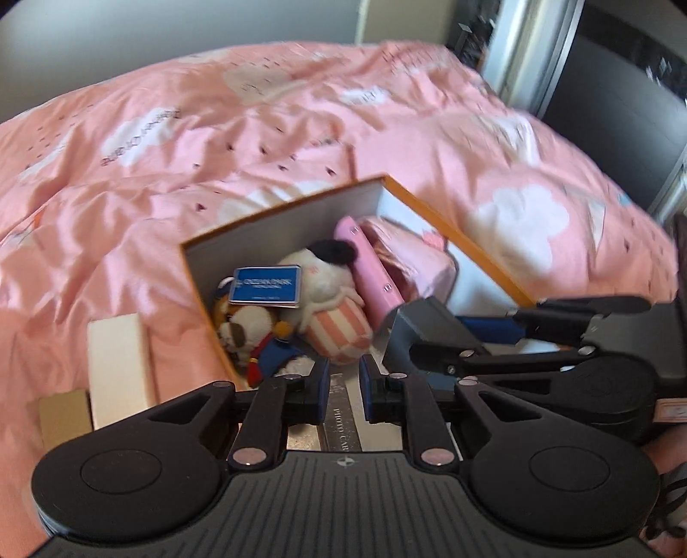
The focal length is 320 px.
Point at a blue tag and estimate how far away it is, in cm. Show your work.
Position in the image: (275, 285)
Edges: (231, 286), (300, 286)
Span in pixels = 300 - 231 = 69 px
Actual span: about 5.9 cm
Distance = focal length * actual span / span in pixels = 320 * 5.9 / 69 = 27.4 cm
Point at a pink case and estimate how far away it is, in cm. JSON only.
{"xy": [380, 295], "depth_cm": 27.2}
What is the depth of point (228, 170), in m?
0.444
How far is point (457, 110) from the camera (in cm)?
54.5
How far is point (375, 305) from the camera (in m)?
0.281
